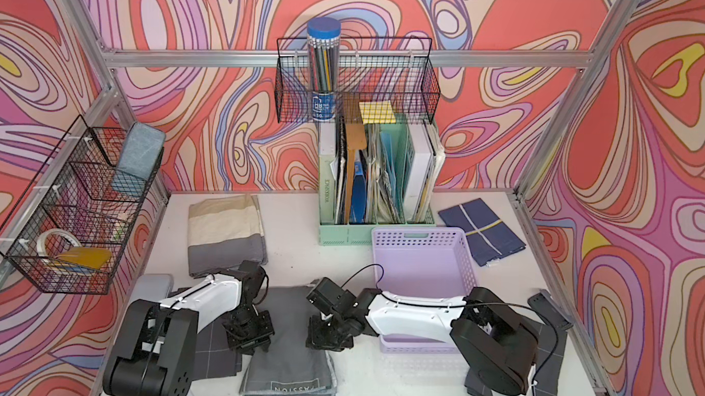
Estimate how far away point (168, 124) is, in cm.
106.8
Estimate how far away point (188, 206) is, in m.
1.19
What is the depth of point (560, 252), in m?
1.08
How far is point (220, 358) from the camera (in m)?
0.86
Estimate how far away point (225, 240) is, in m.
1.09
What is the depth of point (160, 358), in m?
0.49
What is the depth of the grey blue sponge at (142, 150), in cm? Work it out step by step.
Actual size ~ 11.5 cm
Edges: (133, 175), (150, 125)
Apparent size = sqrt((150 - 133)**2 + (175 - 125)**2) = 53 px
Focal length ~ 370 px
Distance = focal length * actual size / apparent size = 370 * 11.5 / 53 = 80.3 cm
